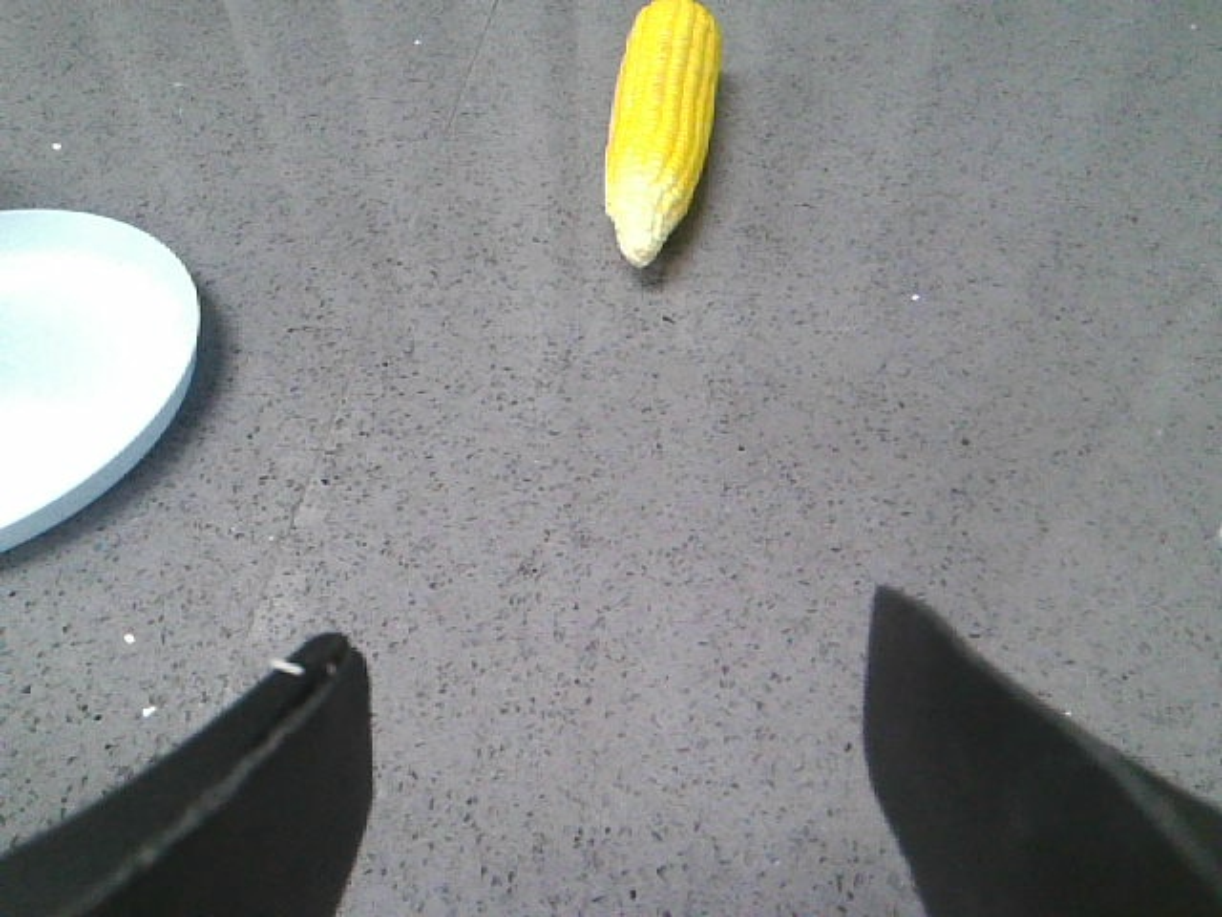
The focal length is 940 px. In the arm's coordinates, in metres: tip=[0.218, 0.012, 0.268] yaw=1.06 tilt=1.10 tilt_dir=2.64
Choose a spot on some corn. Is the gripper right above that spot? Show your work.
Corn: pixel (659, 132)
Spot straight below the gripper: below the picture
Offset right in the picture ≈ 0.019 m
Offset up in the picture ≈ 0.318 m
Picture right, in the arm's axes = (cos(yaw), sin(yaw)) = (cos(1.06), sin(1.06)) = (0.489, 0.872)
Picture up, in the arm's axes = (-sin(yaw), cos(yaw)) = (-0.872, 0.489)
Move = offset right · picture right + offset up · picture up = 0.019 · (0.489, 0.872) + 0.318 · (-0.872, 0.489) = (-0.268, 0.172) m
New position = tip + move = (0.218, 0.012) + (-0.268, 0.172) = (-0.050, 0.184) m
Length of the move = √((-0.268)² + 0.172²) = 0.318 m
Lined up (within 0.02 m)? 0.318 ≥ 0.02, so no
